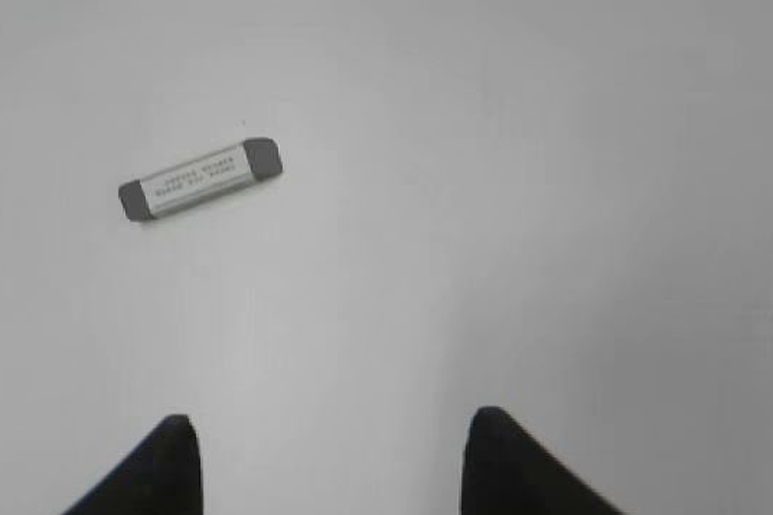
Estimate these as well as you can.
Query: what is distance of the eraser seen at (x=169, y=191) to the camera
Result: About 27.3 cm.
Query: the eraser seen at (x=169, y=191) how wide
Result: About 1.5 cm.
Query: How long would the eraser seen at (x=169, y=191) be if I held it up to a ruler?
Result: About 6.3 cm.
